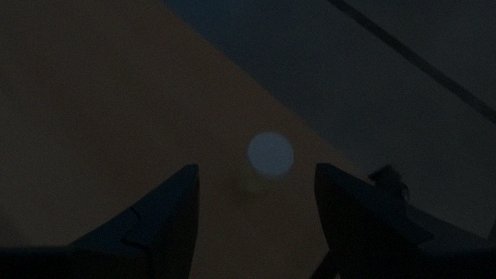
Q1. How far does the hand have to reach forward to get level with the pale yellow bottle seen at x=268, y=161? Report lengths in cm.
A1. 7.2 cm

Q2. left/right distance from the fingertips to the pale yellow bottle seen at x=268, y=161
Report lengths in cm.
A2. right by 1.0 cm

